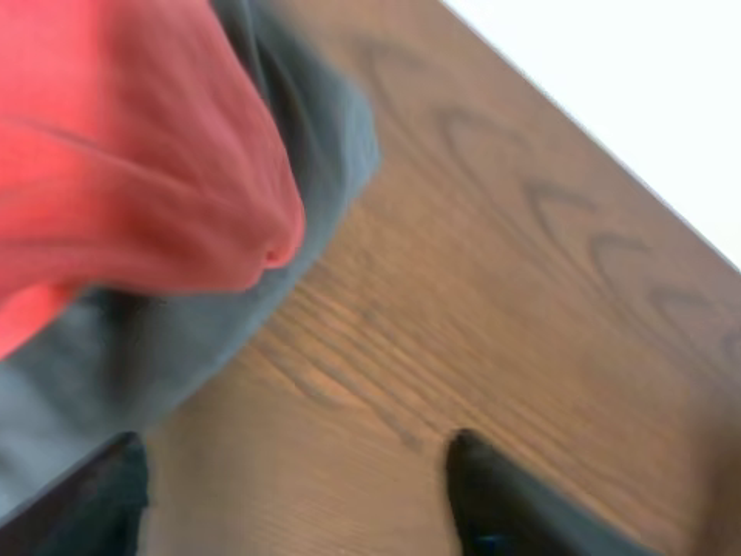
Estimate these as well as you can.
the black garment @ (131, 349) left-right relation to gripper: left
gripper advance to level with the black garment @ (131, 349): 0.096 metres
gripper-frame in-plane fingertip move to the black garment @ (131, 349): 0.066 metres left / 0.041 metres down
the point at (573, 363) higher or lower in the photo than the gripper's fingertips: higher
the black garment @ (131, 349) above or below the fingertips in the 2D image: above
